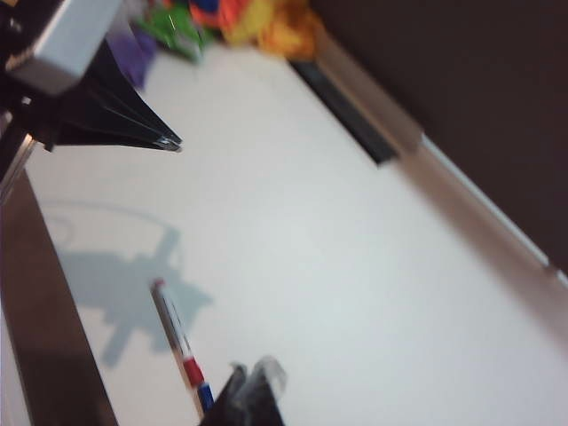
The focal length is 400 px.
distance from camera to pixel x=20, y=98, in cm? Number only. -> 22.8
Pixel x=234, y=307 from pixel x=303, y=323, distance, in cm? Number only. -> 9.9
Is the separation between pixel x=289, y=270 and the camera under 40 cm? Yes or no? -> No.
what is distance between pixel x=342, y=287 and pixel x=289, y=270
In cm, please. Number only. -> 8.4
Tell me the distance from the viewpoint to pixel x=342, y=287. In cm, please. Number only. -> 61.1
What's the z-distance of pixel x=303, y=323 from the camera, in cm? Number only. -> 56.5
